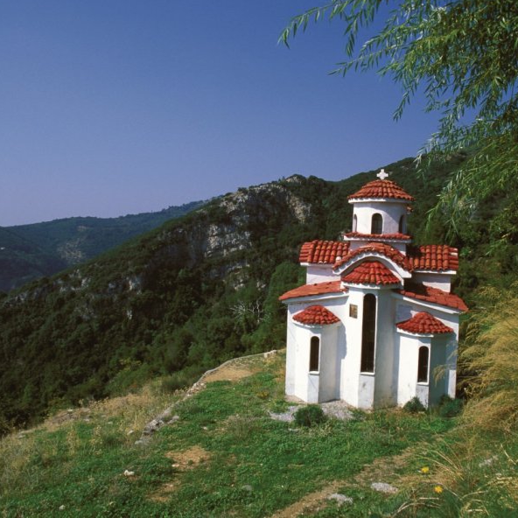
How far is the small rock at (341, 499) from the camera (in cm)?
581.2
